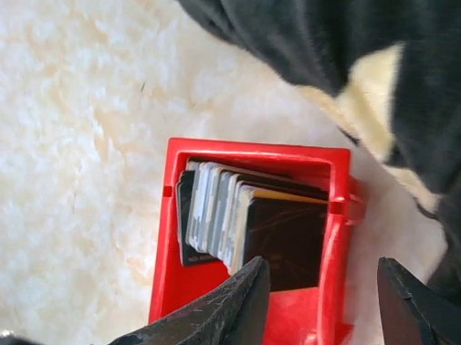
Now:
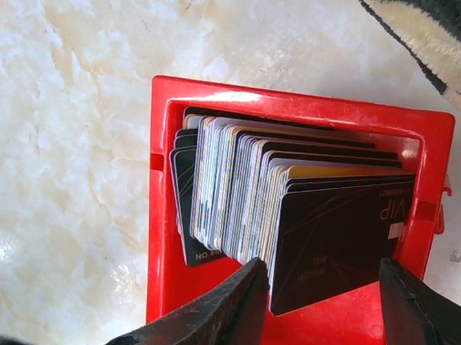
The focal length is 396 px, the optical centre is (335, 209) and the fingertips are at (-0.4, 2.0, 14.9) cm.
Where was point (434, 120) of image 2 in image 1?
[338, 153]
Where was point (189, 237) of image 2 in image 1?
[185, 243]
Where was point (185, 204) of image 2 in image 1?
[184, 220]
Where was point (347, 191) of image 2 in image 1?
[294, 208]
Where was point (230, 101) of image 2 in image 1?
[217, 150]
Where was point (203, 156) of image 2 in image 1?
[197, 186]
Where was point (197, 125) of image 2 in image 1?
[195, 167]
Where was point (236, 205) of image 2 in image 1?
[218, 218]
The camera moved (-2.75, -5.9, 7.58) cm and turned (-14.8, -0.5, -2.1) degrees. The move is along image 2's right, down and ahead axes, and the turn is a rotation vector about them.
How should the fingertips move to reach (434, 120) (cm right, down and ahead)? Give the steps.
In image 1: (338, 153)
Lens distortion: small
Corrected for the turn = (338, 153) rotated by (14.8, 0.5, 2.1) degrees = (346, 42)
Parallax in x = 346 − 434 = -88 px
Pixels from centre = 346 − 335 = 11 px
Depth = (focal length × move right − pixels from centre × move ahead) ÷ parallax = (396 × (-2.75) − 11 × 7.58) ÷ (-88) = (-1089 − 83.38) ÷ (-88) = -1172.38 ÷ (-88) = 13.3 cm
Right of the camera = (x − centre x) × depth ÷ focal length = (434 − 335) × 13.3 ÷ 396 = 3.3 cm
Down from the camera = (y − centre y) × depth ÷ focal length = (120 − 209) × 13.3 ÷ 396 = -3.0 cm
From the fingertips = (right, down, depth) − fingertips = (3.3, -3.0, 13.3) − (-0.4, 2.0, 14.9) = (3.7, -5.0, -1.6) cm
Would closing now pinch that exact spot? no
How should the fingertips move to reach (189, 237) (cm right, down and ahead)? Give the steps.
In image 1: (185, 243)
Lens distortion: small
Corrected for the turn = (185, 243) rotated by (14.8, 0.5, 2.1) degrees = (188, 134)
Parallax in y = 134 − 237 = -103 px
Pixels from centre = 134 − 209 = -75 px
Depth = (focal length × move down − pixels from centre × move ahead) ÷ parallax = (396 × (-5.9) − (-75) × 7.58) ÷ (-103) = (-2336.4 − (-568.5)) ÷ (-103) = -1767.9 ÷ (-103) = 17.2 cm
Right of the camera = (x − centre x) × depth ÷ focal length = (189 − 335) × 17.2 ÷ 396 = -6.3 cm
Down from the camera = (y − centre y) × depth ÷ focal length = (237 − 209) × 17.2 ÷ 396 = 1.2 cm
From the fingertips = (right, down, depth) − fingertips = (-6.3, 1.2, 17.2) − (-0.4, 2.0, 14.9) = (-5.9, -0.8, 2.3) cm
Would closing now pinch that exact spot? no
